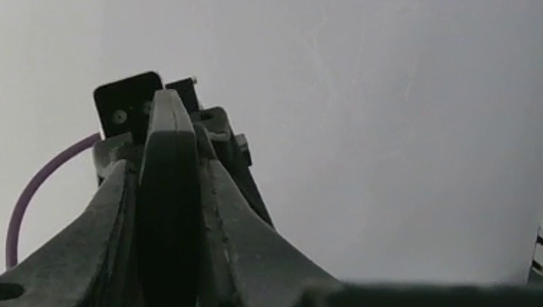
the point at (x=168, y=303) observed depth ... 4.7 inches
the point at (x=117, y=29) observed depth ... 28.9 inches
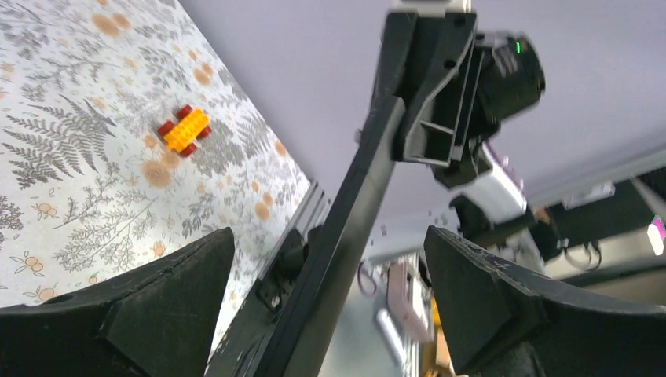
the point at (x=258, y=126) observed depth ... 31.4 inches
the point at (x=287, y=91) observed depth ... 32.0 inches
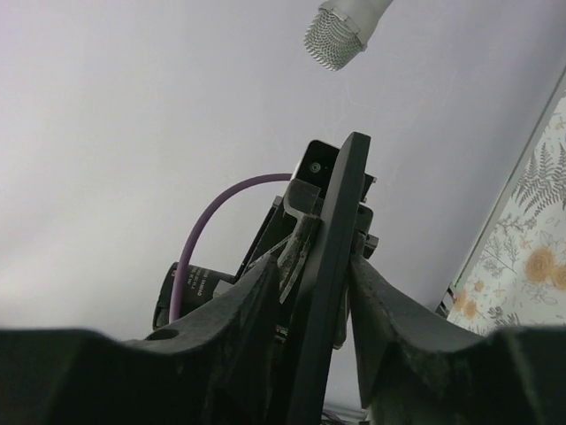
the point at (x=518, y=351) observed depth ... 1.3 inches
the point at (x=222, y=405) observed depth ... 2.8 inches
